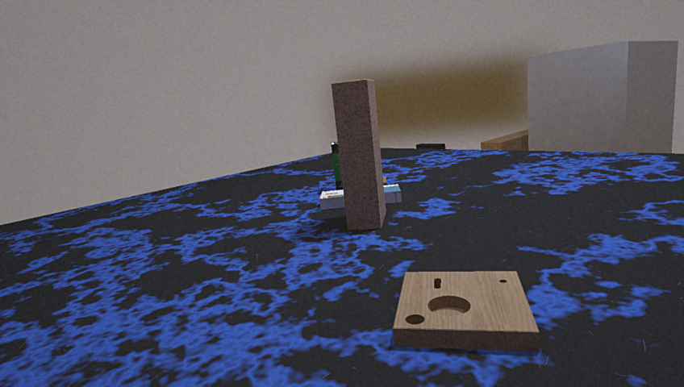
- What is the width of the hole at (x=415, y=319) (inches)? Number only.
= 0.5
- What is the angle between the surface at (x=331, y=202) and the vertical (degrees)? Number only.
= 0
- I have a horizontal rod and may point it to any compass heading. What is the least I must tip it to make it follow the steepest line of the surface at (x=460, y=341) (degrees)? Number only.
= 90
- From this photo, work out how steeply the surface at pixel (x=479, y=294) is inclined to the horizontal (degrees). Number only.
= 0
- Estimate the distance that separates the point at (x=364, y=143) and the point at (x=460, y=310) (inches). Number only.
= 10.0
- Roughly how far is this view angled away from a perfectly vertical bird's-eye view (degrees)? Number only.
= 77
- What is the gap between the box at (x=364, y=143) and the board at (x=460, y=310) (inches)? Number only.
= 6.6
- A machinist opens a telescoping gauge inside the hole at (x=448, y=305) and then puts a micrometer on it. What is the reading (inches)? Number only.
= 1.2
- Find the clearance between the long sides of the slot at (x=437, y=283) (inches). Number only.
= 0.2
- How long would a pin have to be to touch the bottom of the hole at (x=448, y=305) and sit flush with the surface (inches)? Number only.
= 0.4
